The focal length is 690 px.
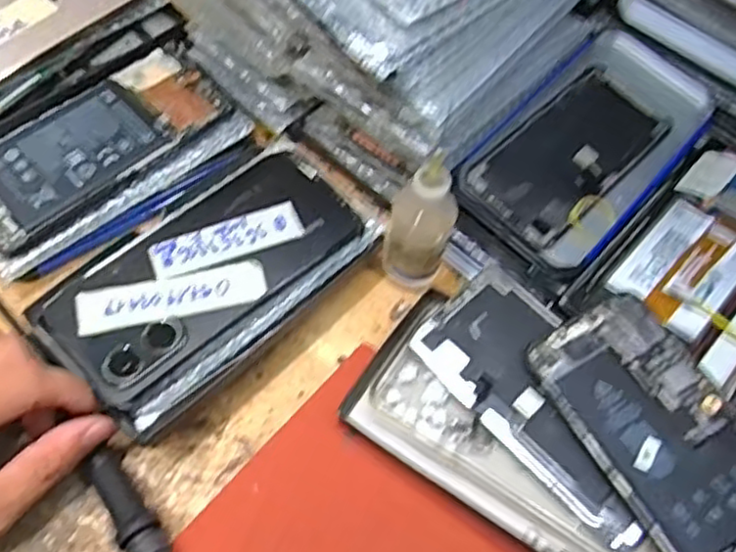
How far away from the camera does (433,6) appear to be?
333 millimetres

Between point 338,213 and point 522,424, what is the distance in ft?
0.50

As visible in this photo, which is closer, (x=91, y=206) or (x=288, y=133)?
(x=91, y=206)

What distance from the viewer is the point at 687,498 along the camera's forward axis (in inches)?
13.14

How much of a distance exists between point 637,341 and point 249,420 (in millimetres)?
214

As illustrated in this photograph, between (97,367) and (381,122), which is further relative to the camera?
(381,122)

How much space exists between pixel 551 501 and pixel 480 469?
3.8 centimetres

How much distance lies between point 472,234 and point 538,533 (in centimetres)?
17.6

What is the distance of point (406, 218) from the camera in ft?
1.24

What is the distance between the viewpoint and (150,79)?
0.44m

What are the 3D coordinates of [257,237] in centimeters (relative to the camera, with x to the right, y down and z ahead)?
(-6.1, -2.1, 38.2)

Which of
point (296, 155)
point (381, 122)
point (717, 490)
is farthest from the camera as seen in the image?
point (296, 155)

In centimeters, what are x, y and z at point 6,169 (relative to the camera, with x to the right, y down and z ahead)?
(-21.2, -6.2, 40.6)

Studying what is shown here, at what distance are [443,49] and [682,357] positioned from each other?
0.667 feet

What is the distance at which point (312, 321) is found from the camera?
0.41 metres

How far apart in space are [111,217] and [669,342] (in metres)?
0.32

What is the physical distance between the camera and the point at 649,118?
0.44m

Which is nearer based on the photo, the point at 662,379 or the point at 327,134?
the point at 662,379

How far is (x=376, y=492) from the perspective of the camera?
35.7 centimetres

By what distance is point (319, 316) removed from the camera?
1.348 ft

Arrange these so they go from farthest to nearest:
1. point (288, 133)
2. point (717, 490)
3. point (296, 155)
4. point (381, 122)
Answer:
point (288, 133)
point (296, 155)
point (381, 122)
point (717, 490)

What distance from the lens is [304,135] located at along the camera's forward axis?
463 mm

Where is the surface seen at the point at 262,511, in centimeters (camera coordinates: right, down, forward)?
(-5.3, 11.9, 34.9)
